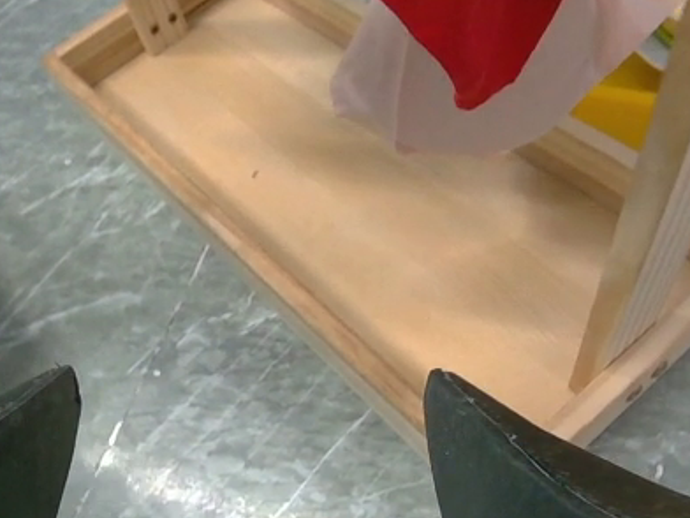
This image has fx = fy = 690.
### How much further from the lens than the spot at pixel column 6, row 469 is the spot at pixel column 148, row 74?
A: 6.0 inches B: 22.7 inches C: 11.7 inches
B

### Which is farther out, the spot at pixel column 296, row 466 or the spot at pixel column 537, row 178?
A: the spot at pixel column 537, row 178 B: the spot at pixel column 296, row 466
A

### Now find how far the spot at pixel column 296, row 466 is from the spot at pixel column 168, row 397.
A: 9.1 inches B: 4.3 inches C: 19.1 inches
B

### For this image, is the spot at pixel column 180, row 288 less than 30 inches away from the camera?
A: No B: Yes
B

